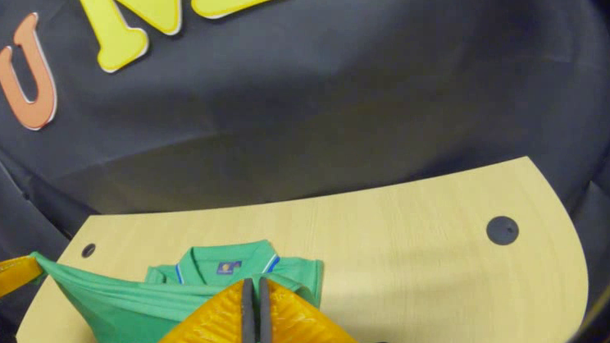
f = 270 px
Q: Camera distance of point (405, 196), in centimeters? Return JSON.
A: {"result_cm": 41.3}
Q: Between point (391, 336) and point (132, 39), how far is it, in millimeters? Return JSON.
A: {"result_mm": 558}
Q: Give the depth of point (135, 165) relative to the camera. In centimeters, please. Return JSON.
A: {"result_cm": 43.2}
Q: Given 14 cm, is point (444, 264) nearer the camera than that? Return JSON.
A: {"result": false}
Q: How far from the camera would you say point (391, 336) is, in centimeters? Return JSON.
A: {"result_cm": 23.6}
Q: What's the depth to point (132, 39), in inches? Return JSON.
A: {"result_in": 10.8}
